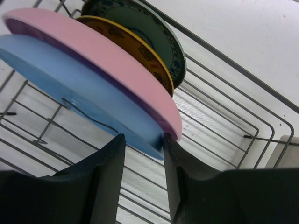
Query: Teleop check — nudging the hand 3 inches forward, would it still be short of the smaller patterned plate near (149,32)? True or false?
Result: true
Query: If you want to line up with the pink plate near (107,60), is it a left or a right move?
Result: left
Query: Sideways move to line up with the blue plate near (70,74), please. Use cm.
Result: 4.3 centimetres to the left
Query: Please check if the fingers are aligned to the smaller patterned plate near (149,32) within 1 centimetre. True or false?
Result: false
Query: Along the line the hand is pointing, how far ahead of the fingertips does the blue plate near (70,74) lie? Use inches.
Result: 0.3 inches
